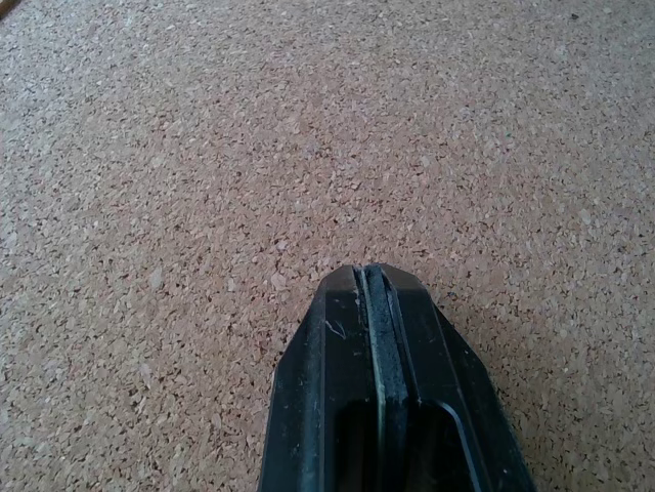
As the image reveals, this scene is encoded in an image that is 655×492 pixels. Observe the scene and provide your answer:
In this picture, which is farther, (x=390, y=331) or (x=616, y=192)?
(x=616, y=192)

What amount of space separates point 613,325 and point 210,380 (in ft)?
0.34

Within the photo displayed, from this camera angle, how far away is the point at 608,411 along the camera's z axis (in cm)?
9.3

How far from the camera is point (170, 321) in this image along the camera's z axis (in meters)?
0.10

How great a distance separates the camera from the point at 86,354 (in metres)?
0.10

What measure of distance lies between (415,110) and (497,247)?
0.173 ft

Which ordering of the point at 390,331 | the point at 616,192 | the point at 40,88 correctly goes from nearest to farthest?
the point at 390,331 < the point at 616,192 < the point at 40,88

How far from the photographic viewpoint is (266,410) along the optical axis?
94mm

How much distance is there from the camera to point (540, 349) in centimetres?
9.9

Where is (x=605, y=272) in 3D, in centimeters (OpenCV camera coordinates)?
(7.5, 0.7, 10.7)

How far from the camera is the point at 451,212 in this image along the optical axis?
116mm

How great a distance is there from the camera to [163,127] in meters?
0.13

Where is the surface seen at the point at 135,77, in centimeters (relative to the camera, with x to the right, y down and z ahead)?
(-6.7, -6.0, 13.9)

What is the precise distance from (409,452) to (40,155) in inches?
5.36

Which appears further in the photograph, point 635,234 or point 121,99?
point 121,99

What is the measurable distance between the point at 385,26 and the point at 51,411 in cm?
15.8

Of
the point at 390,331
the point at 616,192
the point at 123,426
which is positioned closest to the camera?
the point at 390,331

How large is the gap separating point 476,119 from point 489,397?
0.317 ft

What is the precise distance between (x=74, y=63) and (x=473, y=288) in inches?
6.10

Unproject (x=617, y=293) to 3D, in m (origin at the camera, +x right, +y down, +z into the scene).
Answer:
(0.076, 0.012, 0.105)

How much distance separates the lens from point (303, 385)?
0.208 feet

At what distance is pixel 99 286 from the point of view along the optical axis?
0.11 meters

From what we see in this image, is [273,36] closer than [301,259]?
No
